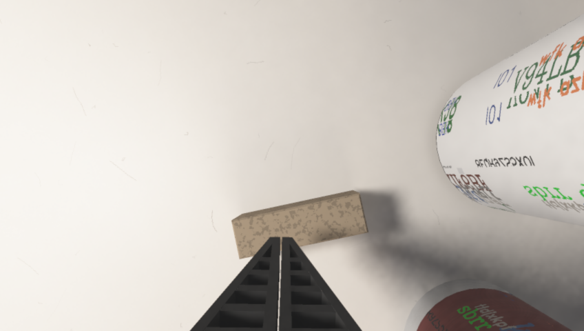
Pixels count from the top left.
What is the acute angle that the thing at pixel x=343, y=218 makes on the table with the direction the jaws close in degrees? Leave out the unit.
13
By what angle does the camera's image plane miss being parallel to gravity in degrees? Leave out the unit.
87
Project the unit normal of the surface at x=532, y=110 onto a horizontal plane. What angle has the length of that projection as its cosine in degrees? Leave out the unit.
0
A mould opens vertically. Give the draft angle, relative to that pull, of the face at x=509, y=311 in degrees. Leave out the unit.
0
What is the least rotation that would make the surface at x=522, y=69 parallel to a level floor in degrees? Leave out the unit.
90
